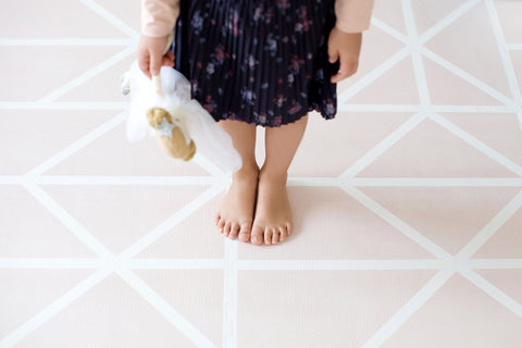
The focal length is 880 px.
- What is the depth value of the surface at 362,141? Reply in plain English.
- 1.84 m or so.
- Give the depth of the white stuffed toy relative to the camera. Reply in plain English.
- I'd estimate 1.41 m.
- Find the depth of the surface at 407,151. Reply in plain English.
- About 1.82 m from the camera.
